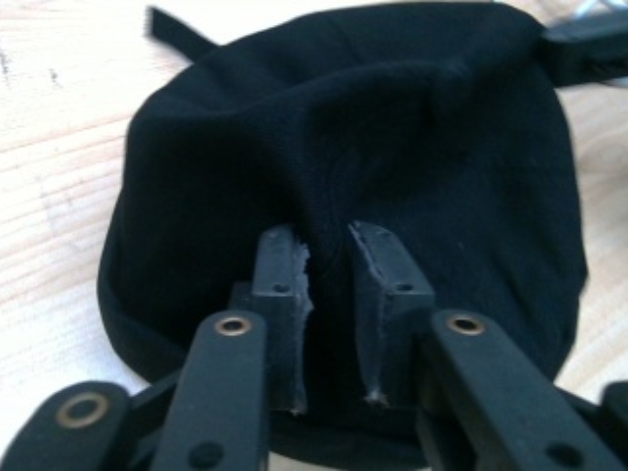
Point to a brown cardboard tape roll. not in this picture
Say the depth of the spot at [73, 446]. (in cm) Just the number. 4.9
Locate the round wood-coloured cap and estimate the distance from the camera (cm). not found
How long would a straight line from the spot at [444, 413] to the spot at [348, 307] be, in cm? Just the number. 3.4
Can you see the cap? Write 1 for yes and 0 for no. 1
